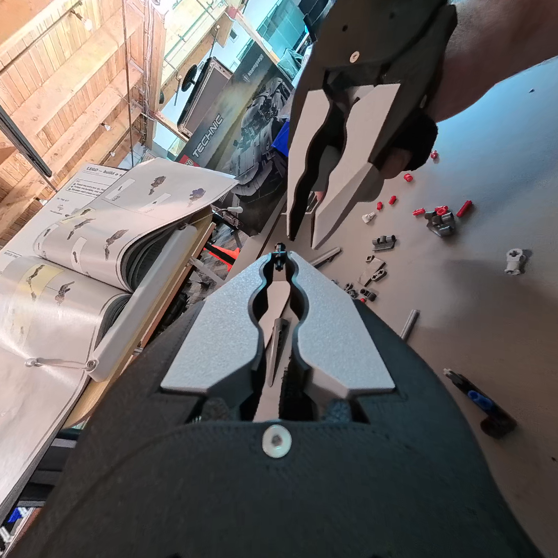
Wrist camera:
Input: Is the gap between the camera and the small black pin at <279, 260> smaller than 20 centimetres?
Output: yes
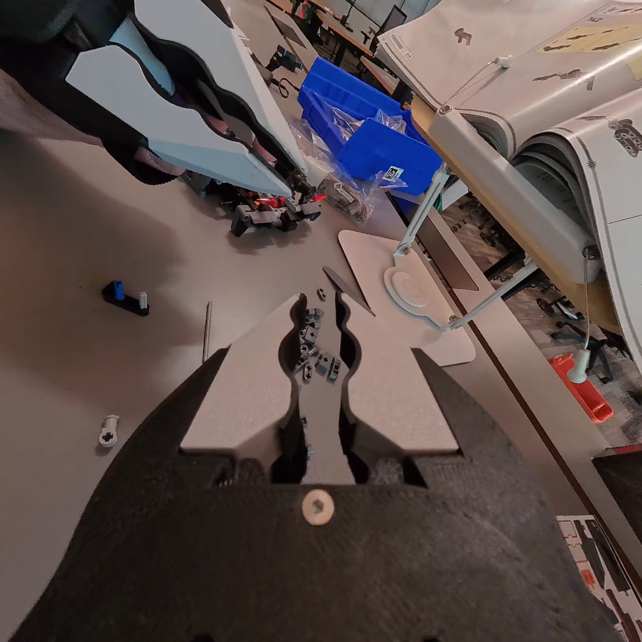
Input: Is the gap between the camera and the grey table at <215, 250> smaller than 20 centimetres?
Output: no
